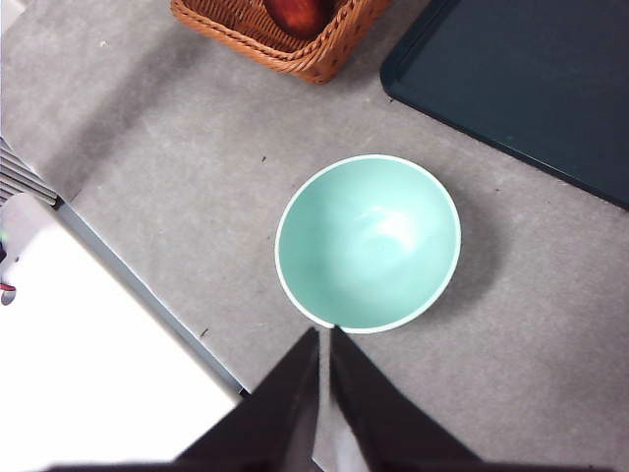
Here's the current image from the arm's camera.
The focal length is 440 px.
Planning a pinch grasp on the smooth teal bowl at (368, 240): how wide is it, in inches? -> It measures about 4.7 in.
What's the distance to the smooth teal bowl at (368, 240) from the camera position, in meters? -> Roughly 0.337 m from the viewpoint.
